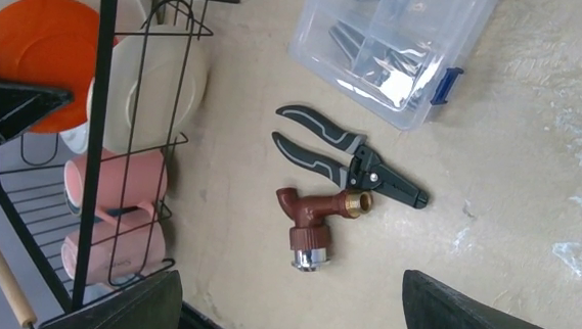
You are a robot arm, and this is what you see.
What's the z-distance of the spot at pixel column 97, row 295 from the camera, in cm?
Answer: 59.1 centimetres.
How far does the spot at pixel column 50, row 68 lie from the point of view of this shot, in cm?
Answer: 44.9 centimetres.
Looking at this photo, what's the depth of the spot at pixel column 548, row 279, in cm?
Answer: 30.9 centimetres.
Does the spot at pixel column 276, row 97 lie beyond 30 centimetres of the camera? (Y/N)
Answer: Y.
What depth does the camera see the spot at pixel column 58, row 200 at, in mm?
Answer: 786 millimetres.
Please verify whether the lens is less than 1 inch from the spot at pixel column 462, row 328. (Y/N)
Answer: N.
